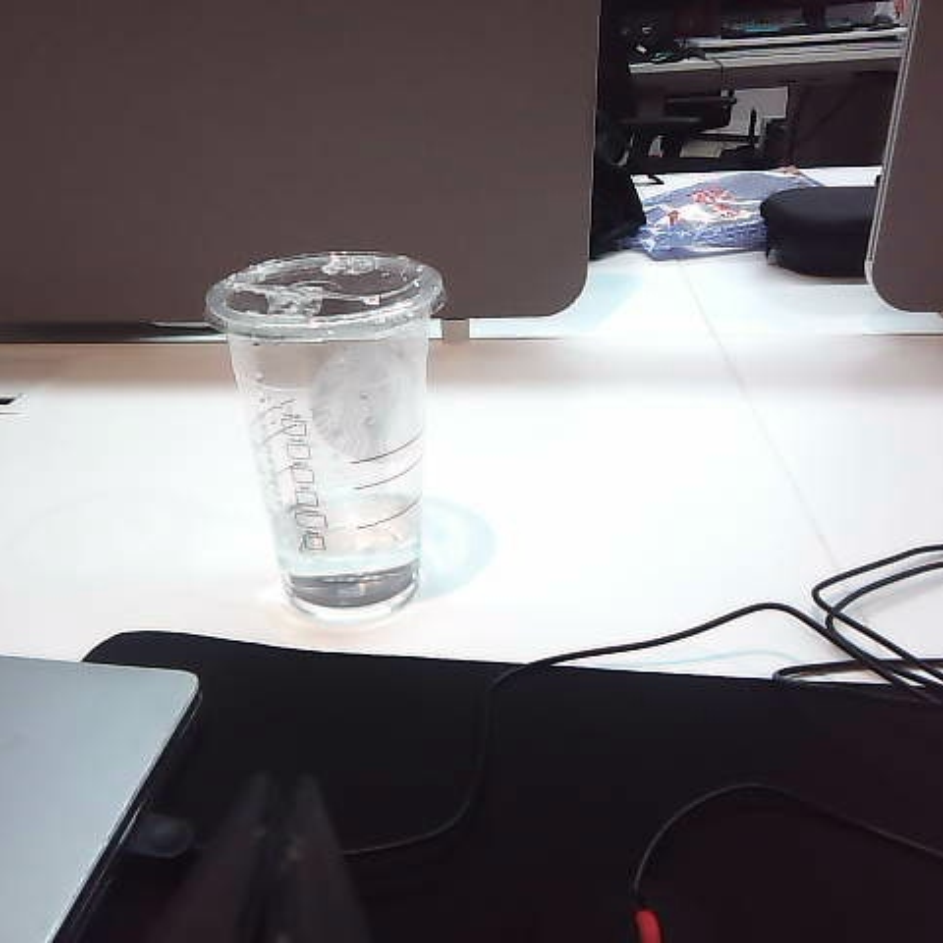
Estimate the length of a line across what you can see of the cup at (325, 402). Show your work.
True span ~ 16.1 cm
Edge pixels: (325, 254), (325, 617)
Span in pixels = 617 - 254 = 363 px
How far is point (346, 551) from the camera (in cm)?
38.5
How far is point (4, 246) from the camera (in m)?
0.749
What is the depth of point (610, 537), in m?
0.454
